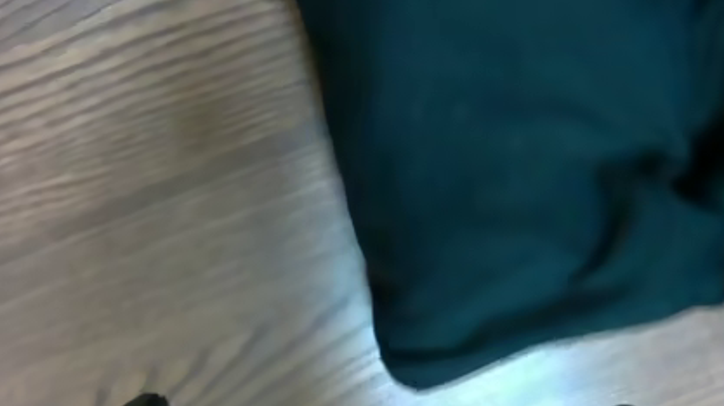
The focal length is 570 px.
Q1. How far does the camera sit from point (513, 148)? No need to be exact.
A1. 0.23 metres.

Q2. I'd like to know the distance between point (513, 148) and point (148, 389). No need to be exact.
A2. 0.23 metres.

Q3. Which sits further from the lens, the black T-shirt located at (530, 139) or point (148, 389)?
A3. Point (148, 389).

Q4. How much distance separates the camera from point (539, 229)? No need to be exact.
A4. 0.24 metres.

Q5. distance camera point (99, 250)
No need to be exact.
A5. 0.28 metres.

Q6. Looking at this photo, what's the depth of point (466, 250)? No need to be exact.
A6. 0.24 metres.

Q7. Could you tell me how far apart the black T-shirt located at (530, 139) and point (9, 84) really are? No need to be exact.
A7. 0.22 metres.

